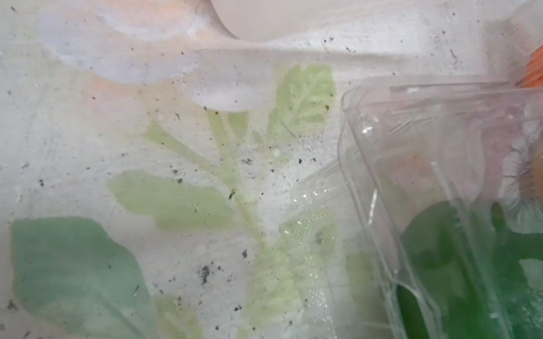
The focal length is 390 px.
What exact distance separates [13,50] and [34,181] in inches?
1.69

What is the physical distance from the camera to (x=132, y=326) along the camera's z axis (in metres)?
0.129

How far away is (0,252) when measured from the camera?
0.392 feet

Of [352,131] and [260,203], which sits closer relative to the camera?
[260,203]

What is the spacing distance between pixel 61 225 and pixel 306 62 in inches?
4.75

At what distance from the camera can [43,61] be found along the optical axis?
0.138 meters

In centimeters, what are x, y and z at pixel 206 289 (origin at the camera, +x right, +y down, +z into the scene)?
(-2.3, 4.0, 14.2)

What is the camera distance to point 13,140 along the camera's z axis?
0.420 ft

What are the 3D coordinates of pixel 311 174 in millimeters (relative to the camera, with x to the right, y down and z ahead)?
(18, 2, 173)

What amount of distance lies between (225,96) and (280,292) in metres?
0.077

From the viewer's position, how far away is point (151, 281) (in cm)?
13.5

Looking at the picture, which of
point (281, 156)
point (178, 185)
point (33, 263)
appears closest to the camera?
point (33, 263)

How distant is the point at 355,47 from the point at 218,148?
0.096 m

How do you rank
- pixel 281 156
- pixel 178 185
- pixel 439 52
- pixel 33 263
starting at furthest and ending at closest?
1. pixel 439 52
2. pixel 281 156
3. pixel 178 185
4. pixel 33 263

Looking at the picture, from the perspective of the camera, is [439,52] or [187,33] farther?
[439,52]

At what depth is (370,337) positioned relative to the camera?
165mm

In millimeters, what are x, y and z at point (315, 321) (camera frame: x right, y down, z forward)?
(18, 56, 156)

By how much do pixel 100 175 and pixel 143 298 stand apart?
41 mm

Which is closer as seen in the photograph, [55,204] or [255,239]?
[55,204]

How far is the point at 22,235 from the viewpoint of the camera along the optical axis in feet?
0.403

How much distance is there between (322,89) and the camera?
187 millimetres

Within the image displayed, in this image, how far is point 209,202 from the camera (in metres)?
0.150

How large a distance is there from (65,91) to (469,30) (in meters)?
0.241
